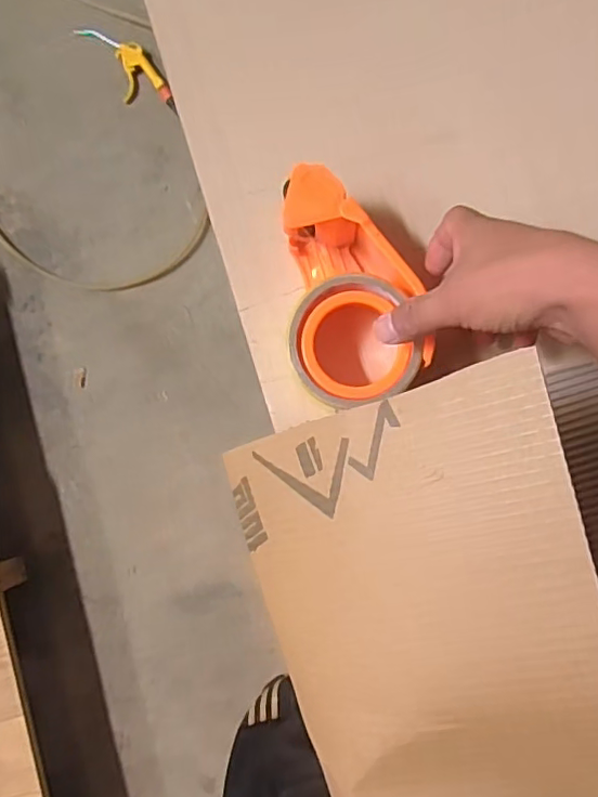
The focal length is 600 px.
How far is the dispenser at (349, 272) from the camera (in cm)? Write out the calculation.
Endpoints: (306, 162), (353, 409)
Physical size ≈ 17.1 cm
Size in pixels = √((353 - 306)² + (409 - 162)²) = 251 px
Distance = focal length × physical size / size in pixels = 600 × 17.1 / 251 = 40.9 cm
